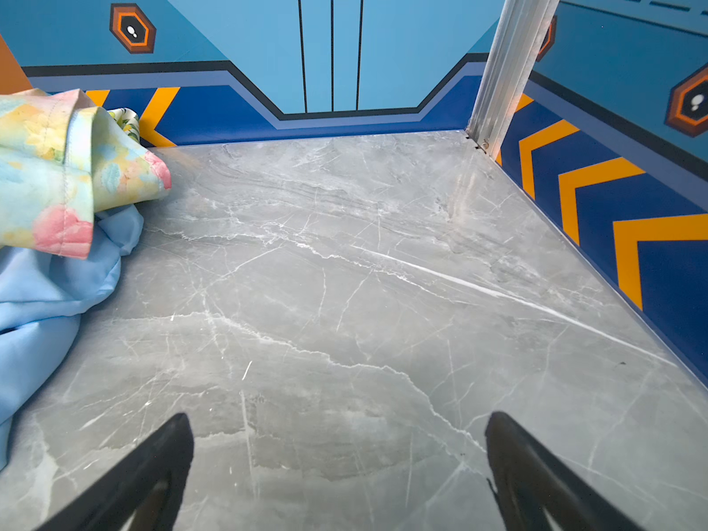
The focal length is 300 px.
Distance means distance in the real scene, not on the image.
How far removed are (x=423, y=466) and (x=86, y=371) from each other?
0.209 meters

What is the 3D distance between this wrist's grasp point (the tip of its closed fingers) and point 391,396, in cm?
9.6

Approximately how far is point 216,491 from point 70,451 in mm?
84

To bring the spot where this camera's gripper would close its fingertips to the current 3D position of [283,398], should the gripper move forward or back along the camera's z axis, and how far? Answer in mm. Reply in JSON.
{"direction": "forward", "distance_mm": 83}

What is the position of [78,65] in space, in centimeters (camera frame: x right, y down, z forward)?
(-32.2, -21.8, 32.4)

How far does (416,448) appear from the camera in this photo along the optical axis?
0.166 m

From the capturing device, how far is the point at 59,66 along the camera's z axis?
0.321 metres

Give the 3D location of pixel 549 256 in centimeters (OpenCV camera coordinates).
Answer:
(16.9, -0.8, 26.9)

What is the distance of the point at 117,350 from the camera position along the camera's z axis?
191 mm

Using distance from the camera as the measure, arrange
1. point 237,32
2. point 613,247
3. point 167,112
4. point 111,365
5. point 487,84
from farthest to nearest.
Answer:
point 487,84 > point 167,112 > point 237,32 > point 613,247 > point 111,365

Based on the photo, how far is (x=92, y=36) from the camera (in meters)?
0.310

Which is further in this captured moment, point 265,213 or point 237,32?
point 237,32

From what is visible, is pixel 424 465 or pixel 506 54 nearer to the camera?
pixel 424 465

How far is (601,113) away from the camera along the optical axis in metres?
0.310

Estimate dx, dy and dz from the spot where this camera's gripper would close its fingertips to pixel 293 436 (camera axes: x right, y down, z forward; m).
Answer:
(-0.028, 0.040, 0.070)

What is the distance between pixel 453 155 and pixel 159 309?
35.5 cm

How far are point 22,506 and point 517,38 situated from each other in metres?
0.571

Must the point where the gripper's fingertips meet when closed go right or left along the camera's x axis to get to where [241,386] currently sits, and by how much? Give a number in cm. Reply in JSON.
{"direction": "left", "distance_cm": 6.3}

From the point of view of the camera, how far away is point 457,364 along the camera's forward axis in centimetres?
19.9

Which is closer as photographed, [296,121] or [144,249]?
[144,249]

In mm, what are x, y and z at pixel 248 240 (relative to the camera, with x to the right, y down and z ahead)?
(-95, -22, 263)

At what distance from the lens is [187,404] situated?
0.566ft

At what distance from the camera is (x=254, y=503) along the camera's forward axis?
0.146 m

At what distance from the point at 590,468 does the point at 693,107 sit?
0.266 m

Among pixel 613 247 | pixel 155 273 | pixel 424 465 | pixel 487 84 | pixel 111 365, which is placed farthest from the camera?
pixel 487 84

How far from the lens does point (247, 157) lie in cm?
35.5

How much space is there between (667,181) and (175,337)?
40.5 centimetres
